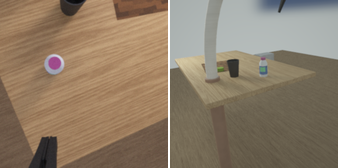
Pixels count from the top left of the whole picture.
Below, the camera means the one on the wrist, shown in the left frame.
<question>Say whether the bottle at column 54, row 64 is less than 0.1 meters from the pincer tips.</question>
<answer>No.</answer>
